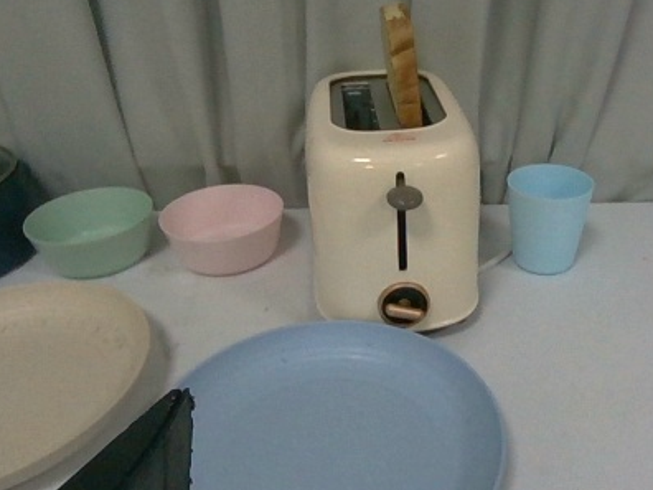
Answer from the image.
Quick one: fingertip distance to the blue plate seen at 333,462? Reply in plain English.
Straight-line range from the fingertips to the blue plate seen at 333,462: 339 mm.
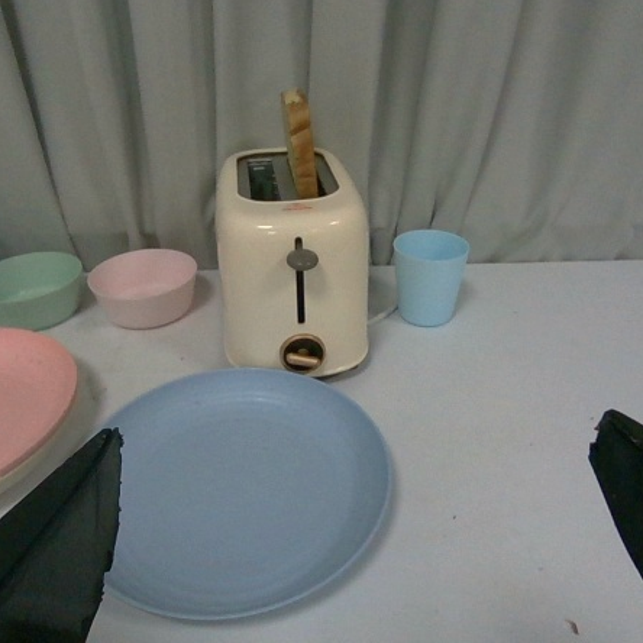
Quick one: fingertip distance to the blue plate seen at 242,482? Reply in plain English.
Straight-line range from the fingertips to the blue plate seen at 242,482: 345 mm.
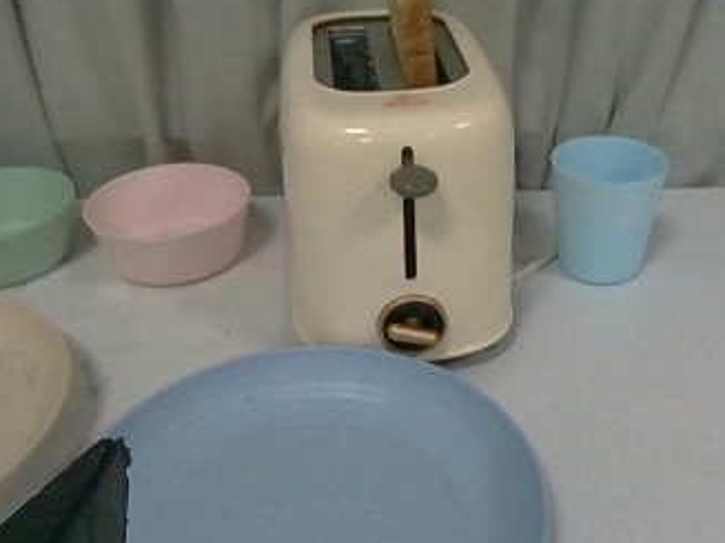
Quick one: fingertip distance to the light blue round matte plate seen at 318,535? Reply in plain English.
Straight-line range from the fingertips to the light blue round matte plate seen at 318,535: 339 mm.
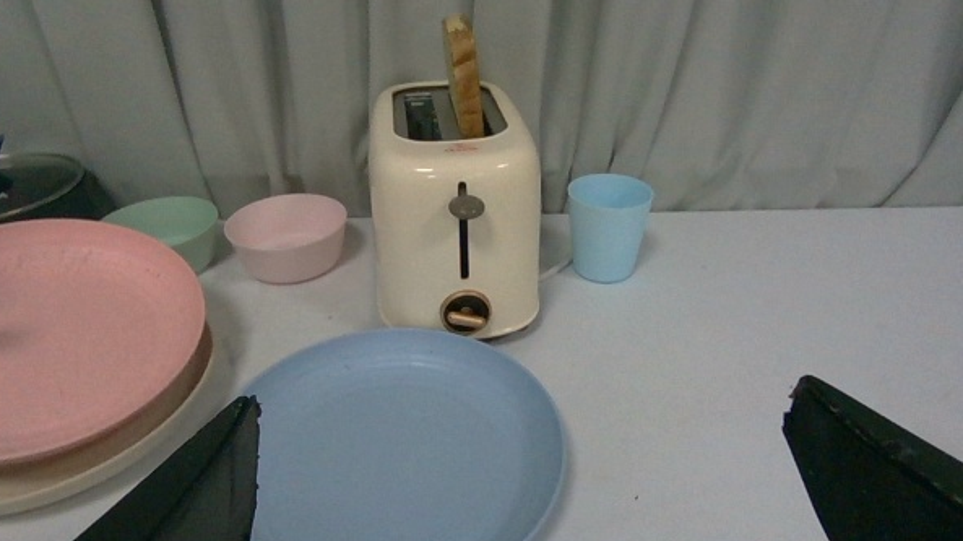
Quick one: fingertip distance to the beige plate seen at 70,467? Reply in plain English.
Straight-line range from the fingertips to the beige plate seen at 70,467: 403 mm.
